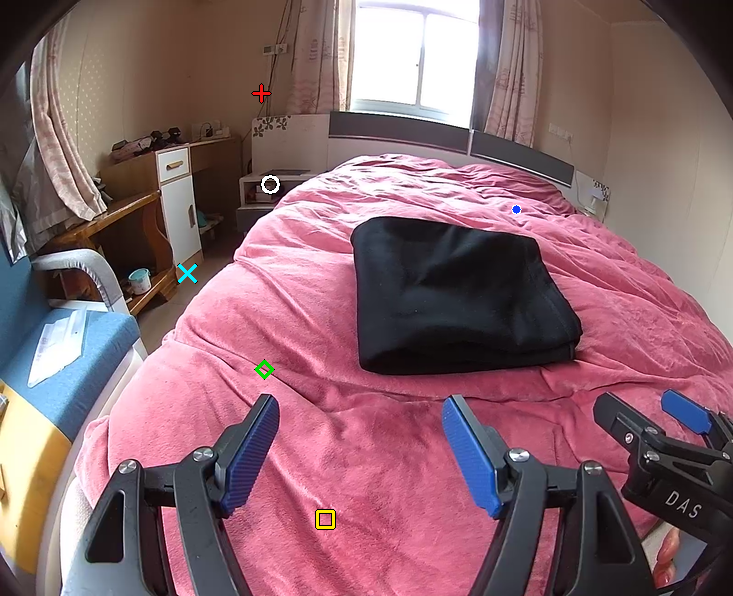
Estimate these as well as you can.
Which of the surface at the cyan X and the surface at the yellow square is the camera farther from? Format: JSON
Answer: {"answer": "surface at the cyan X"}
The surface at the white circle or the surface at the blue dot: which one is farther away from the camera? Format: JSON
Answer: {"answer": "surface at the white circle"}
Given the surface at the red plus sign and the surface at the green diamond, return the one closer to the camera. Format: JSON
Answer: {"answer": "surface at the green diamond"}
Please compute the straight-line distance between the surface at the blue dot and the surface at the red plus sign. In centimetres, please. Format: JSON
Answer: {"answer_cm": 183.4}
